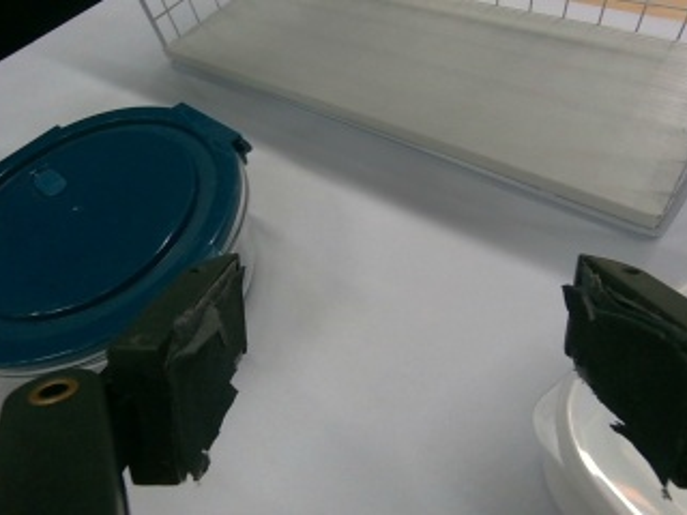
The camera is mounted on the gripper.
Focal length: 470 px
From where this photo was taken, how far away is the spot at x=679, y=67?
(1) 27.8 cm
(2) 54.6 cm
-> 1
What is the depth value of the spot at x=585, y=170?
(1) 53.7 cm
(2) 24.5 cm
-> 2
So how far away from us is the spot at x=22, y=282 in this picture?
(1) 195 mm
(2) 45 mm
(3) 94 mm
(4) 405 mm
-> 1
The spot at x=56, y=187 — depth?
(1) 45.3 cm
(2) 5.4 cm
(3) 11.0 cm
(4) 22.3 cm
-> 4
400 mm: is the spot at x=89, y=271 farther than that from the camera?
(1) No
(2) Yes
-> 1
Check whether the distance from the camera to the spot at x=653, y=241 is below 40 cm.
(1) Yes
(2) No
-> 1
